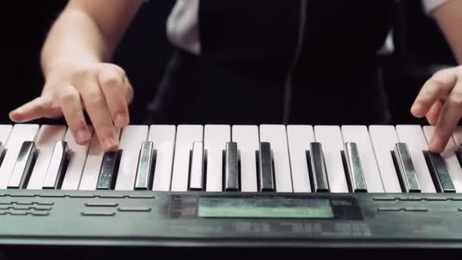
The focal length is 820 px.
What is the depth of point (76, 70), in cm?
75.7
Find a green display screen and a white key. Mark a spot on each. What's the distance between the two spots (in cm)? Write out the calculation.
Green display screen: pixel (264, 207), depth ≈ 64.9 cm
White key: pixel (184, 154), depth ≈ 70.6 cm
Offset in the image plane ≈ 7.8 cm
Depth offset = 70.6 - 64.9 = 5.7 cm
Distance = sqrt(offset in the image plane^2 + depth offset^2) = sqrt(7.8^2 + 5.7^2) = 9.7 cm
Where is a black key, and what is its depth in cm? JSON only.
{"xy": [318, 168], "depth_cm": 68.9}
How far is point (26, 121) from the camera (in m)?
0.747
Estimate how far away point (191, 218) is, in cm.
63.9
